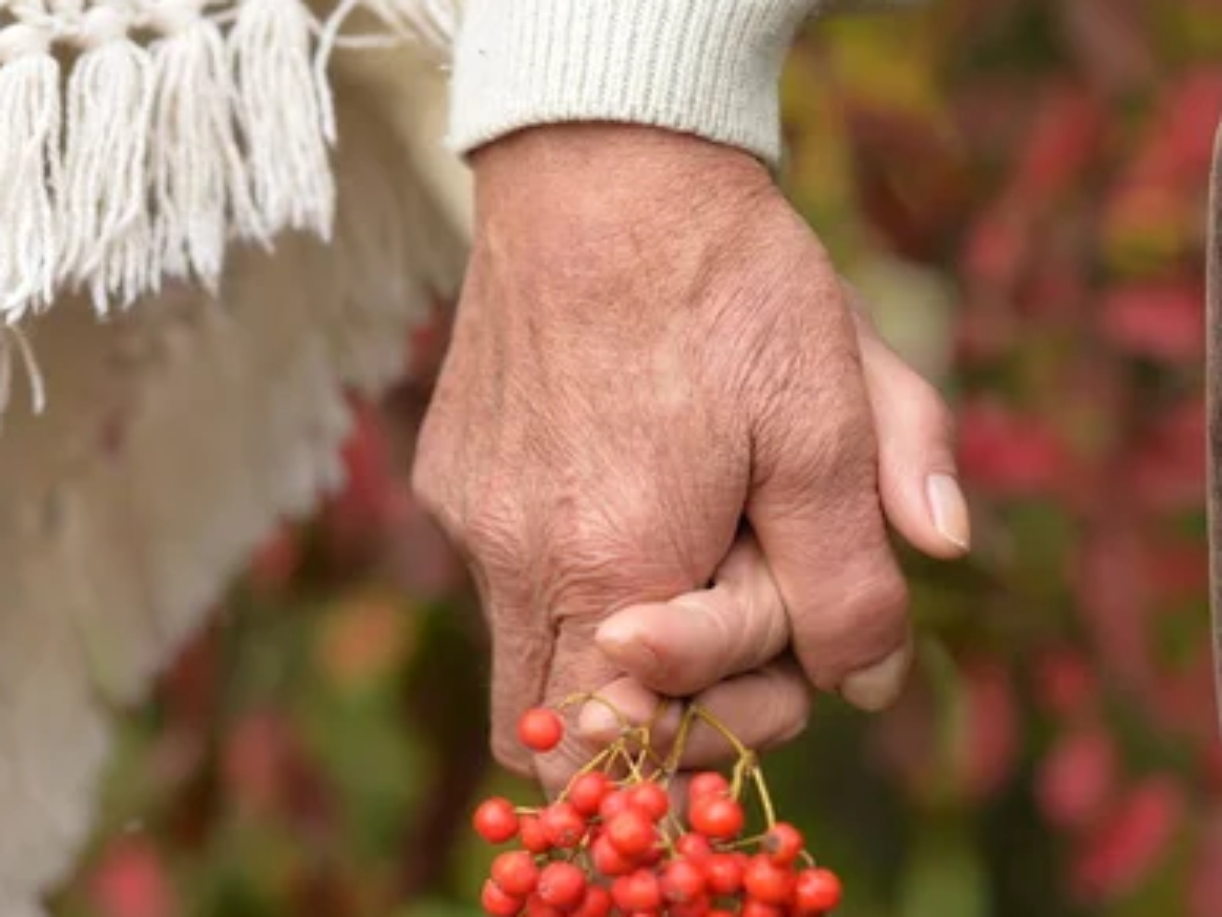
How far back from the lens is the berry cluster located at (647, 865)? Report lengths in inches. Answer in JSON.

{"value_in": 29.3}

